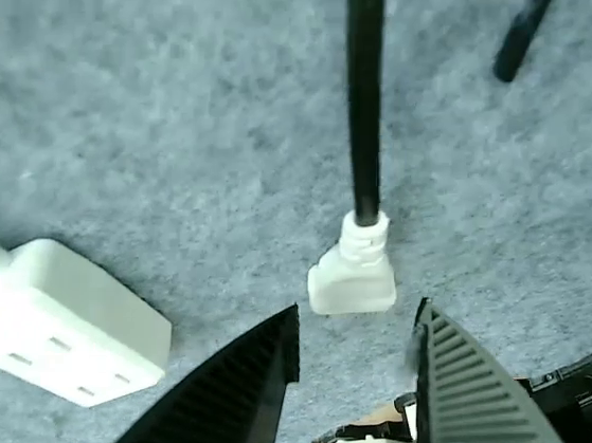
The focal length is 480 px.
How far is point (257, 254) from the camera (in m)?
0.128
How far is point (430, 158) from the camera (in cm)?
10.9
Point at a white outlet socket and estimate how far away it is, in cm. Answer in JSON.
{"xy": [73, 338], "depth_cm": 11.3}
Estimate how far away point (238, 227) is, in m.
0.119
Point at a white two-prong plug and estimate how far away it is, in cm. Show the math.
Position in the image: (353, 280)
Endpoints: (316, 264), (389, 260)
Apparent span = sqrt((389 - 316)^2 + (264 - 260)^2) = 73 px
Real span: about 2.0 cm
Depth = focal length * real span / apparent span = 480 * 2.0 / 73 = 13.2 cm
